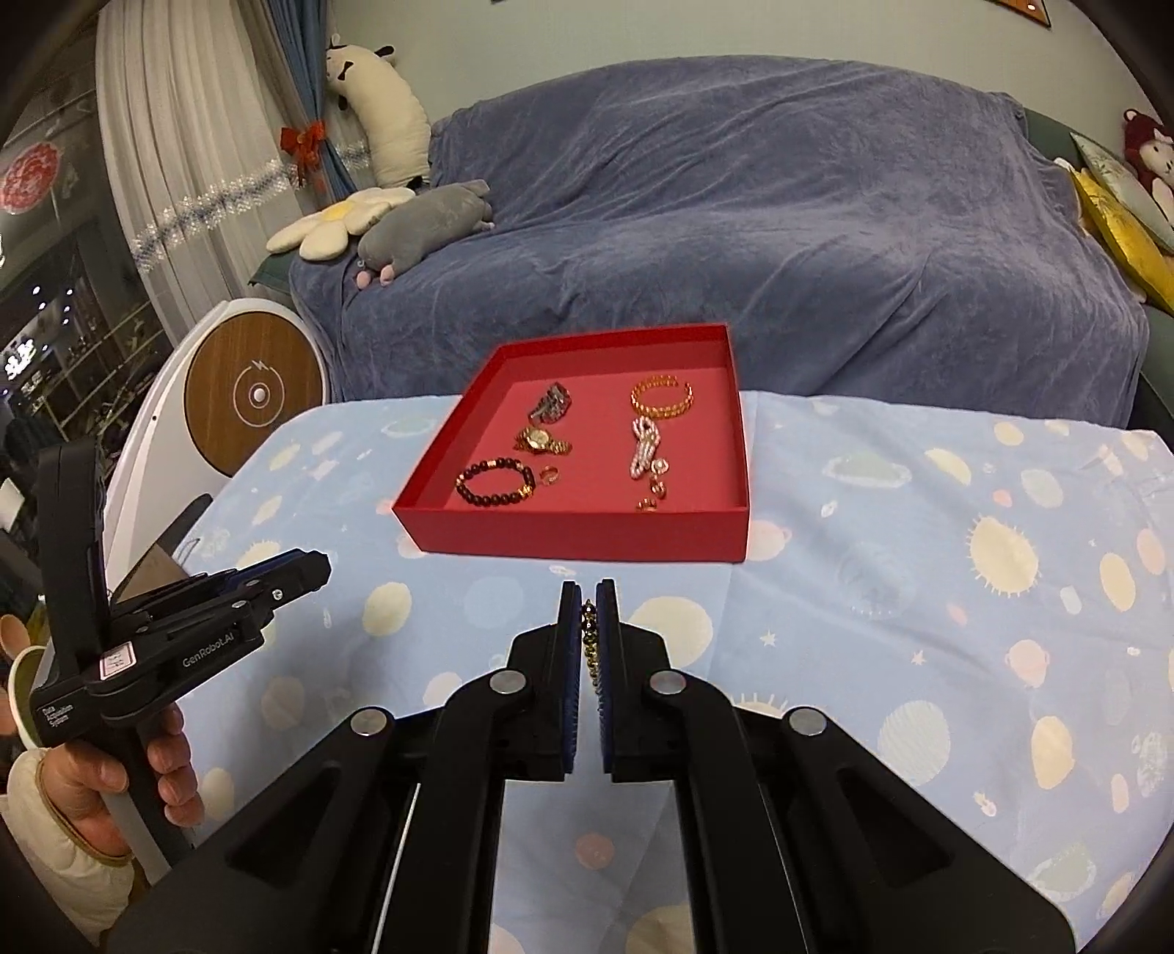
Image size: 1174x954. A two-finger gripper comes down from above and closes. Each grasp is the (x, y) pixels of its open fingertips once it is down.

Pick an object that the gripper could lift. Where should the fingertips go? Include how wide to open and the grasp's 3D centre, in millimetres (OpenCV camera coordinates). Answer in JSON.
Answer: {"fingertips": [[513, 470], [545, 420]], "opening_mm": 67, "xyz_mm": [-50, -28, 394]}

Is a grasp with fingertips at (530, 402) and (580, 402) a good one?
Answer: Yes

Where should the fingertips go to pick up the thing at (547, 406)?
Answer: [[531, 403], [578, 404]]

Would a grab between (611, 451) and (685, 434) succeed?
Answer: Yes

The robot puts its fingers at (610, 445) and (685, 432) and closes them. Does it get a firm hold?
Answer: Yes

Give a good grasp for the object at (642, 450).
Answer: [[623, 447], [673, 445]]

